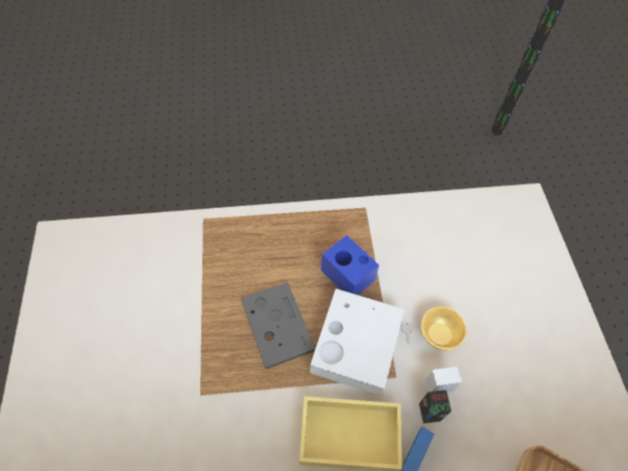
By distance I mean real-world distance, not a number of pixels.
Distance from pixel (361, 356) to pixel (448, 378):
15.8 cm
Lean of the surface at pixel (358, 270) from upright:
90 deg
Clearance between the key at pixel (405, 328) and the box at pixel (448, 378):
7.4 cm
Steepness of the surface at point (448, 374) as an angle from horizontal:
0 deg
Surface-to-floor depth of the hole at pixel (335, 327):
1.7 cm
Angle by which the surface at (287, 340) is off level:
0 deg
